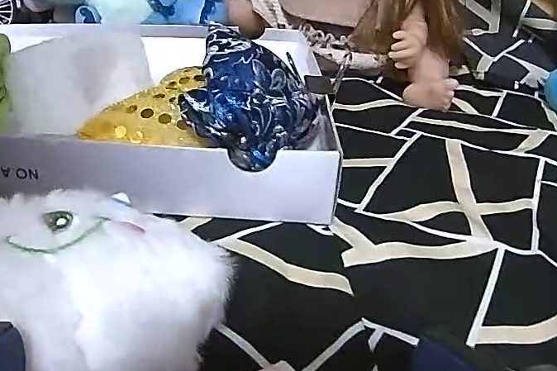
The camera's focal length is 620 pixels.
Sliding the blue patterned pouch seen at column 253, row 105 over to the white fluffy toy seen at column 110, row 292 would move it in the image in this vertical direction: down.
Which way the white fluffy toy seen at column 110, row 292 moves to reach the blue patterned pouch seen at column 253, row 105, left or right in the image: right.
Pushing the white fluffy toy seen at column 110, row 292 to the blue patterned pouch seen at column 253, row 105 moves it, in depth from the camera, farther
